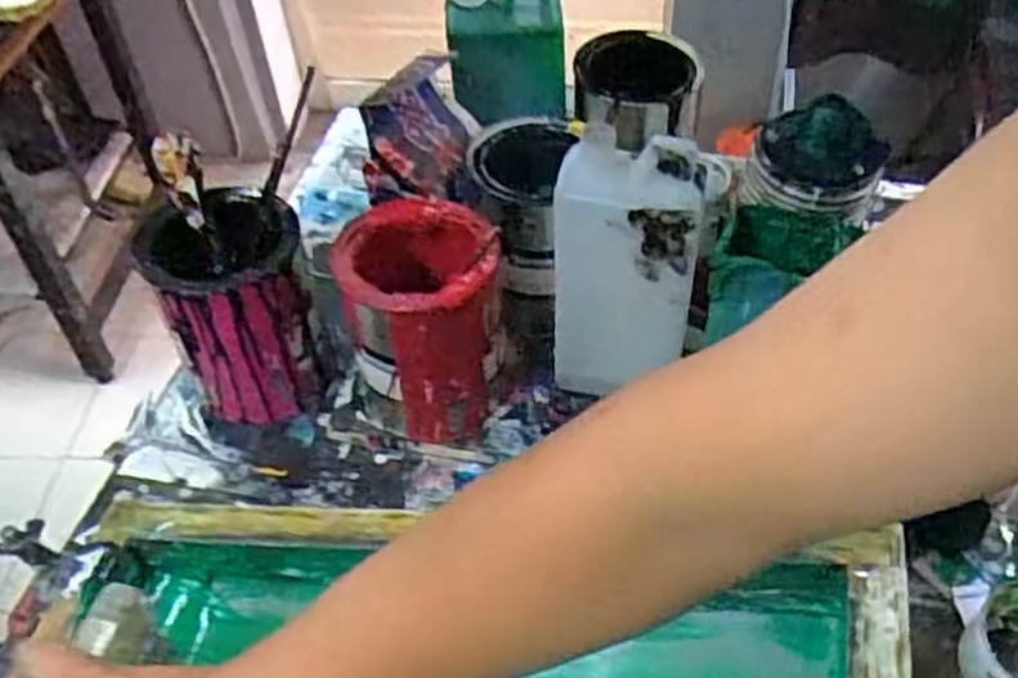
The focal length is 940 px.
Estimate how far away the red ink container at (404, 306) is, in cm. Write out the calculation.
Endpoints: (417, 196), (417, 443)
True size ≈ 17.9 cm
Size in pixels = 443 - 196 = 247 px
Depth = focal length × true size / size in pixels = 940 × 17.9 / 247 = 68.1 cm
